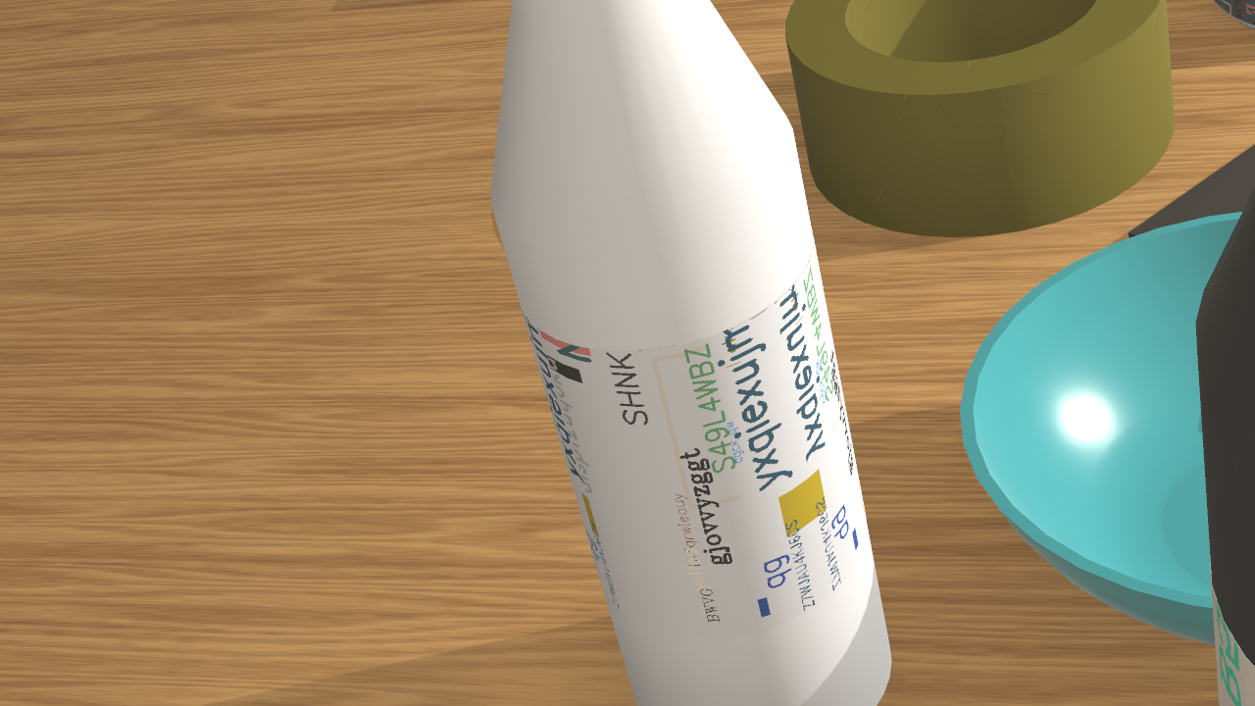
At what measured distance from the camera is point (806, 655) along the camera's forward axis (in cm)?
43.9

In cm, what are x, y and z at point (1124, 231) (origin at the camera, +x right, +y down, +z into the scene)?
(14.2, -3.5, 59.1)

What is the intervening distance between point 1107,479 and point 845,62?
6.61 inches

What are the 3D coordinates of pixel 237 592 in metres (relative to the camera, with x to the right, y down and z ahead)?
(-0.102, 0.063, 0.543)

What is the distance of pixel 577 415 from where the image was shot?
16.13 inches

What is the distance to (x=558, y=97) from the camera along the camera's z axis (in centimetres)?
37.2

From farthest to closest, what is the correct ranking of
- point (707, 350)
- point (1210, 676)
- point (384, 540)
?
point (384, 540)
point (1210, 676)
point (707, 350)

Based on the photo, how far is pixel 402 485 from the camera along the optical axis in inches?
22.26

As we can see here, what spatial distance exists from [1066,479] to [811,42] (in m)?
0.186

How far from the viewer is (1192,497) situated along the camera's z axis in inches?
19.29

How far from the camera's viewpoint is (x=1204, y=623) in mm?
413

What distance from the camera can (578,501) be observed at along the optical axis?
17.20 inches

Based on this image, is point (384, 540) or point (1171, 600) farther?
point (384, 540)

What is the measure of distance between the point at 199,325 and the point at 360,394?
0.079m

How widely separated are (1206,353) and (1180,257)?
0.286m

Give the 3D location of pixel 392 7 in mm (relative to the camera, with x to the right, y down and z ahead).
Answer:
(-93, -137, 822)

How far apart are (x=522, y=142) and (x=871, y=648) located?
146mm

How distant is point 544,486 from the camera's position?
552 millimetres

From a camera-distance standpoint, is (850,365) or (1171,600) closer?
(1171,600)

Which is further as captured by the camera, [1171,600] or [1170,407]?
[1170,407]

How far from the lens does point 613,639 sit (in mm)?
498

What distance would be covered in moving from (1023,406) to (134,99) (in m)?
0.435

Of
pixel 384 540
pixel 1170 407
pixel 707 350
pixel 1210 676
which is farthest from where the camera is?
pixel 384 540
